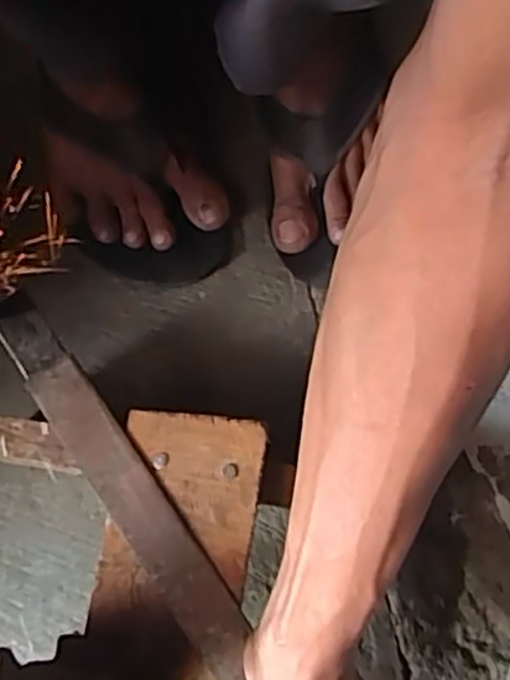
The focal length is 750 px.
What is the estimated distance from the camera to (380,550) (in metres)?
0.316

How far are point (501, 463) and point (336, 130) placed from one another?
26.0 centimetres

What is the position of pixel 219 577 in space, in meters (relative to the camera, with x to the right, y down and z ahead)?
(-0.018, 0.128, 0.396)

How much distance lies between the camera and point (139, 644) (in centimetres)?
39.0

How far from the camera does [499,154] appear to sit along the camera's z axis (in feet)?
0.845

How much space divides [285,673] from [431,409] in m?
0.143

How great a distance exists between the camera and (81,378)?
1.399 ft

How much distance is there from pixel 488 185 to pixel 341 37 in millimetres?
293

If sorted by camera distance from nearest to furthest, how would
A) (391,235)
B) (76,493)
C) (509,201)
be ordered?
(509,201)
(391,235)
(76,493)

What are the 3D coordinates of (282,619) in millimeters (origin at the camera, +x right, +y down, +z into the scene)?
(14, 130, 340)

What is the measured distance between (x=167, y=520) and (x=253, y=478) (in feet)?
0.168

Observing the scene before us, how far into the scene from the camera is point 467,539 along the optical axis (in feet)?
1.659

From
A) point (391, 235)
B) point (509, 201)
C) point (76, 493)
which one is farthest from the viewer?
point (76, 493)

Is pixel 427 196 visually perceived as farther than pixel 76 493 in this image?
No

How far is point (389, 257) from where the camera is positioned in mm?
291

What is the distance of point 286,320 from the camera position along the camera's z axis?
55.3 centimetres

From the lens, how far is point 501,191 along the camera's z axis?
0.860 feet

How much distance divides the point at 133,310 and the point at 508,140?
0.353 meters

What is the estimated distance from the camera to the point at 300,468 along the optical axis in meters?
0.338

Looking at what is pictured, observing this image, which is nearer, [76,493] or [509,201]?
[509,201]

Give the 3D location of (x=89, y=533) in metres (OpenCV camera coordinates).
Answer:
(-0.111, 0.133, 0.514)

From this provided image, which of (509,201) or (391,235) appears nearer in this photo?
(509,201)

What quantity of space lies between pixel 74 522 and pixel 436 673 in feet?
0.870
